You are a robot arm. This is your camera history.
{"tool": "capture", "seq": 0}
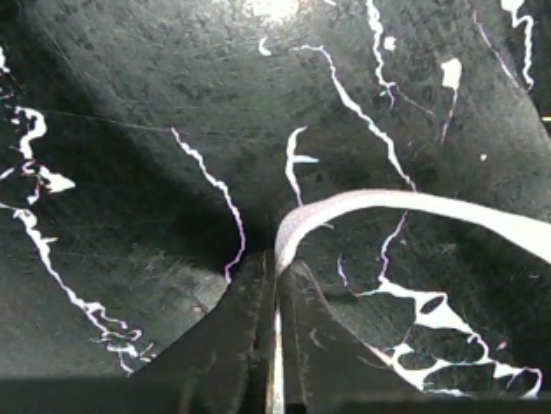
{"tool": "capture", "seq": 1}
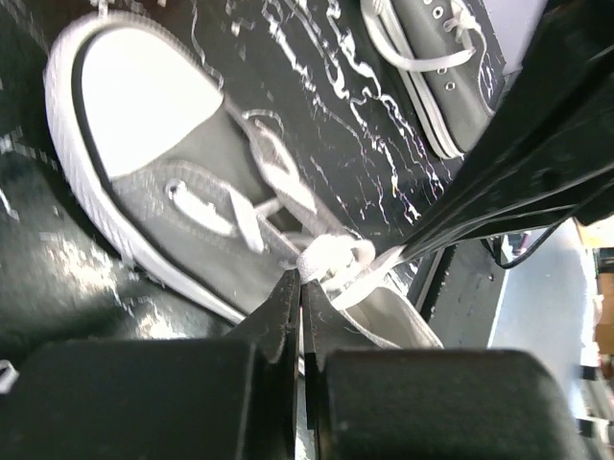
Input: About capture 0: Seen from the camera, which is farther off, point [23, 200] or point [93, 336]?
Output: Point [93, 336]
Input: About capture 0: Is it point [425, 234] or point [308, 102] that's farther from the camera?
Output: Point [425, 234]
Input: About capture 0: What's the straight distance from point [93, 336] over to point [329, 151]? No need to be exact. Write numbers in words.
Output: Six centimetres
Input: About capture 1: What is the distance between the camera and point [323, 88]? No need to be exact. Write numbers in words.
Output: Thirty centimetres
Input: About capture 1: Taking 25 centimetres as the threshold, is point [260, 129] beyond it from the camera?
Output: No
